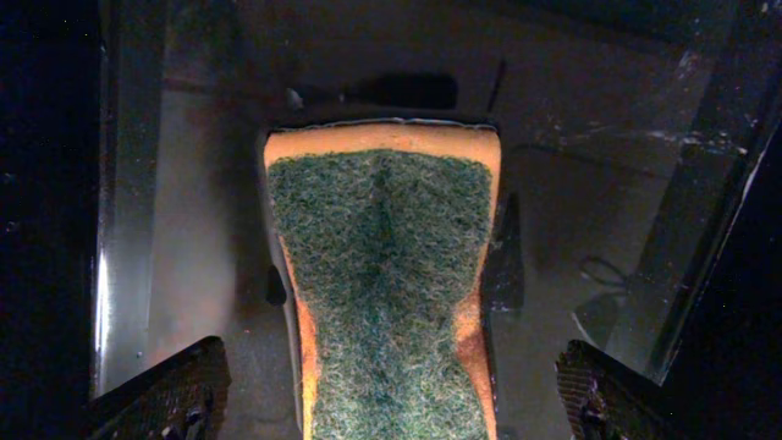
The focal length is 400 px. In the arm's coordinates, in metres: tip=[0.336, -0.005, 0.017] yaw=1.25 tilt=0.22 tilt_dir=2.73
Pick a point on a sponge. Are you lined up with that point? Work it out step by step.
Sponge: pixel (381, 293)
Where the gripper would land: (390, 361)
Offset right in the image ≈ -0.003 m
Offset up in the image ≈ 0.018 m
Image right, in the arm's axes = (cos(yaw), sin(yaw)) = (cos(1.25), sin(1.25)) = (0.315, 0.949)
Image up, in the arm's axes = (-sin(yaw), cos(yaw)) = (-0.949, 0.315)
Move = offset right × image right + offset up × image up = -0.003 × (0.315, 0.949) + 0.018 × (-0.949, 0.315) = (-0.018, 0.003) m
Goal = tip + move = (0.336, -0.005) + (-0.018, 0.003) = (0.318, -0.002) m
Distance to move = √((-0.018)² + 0.003²) = 0.018 m
Lined up (within 0.02 m)? 0.018 < 0.02, so yes
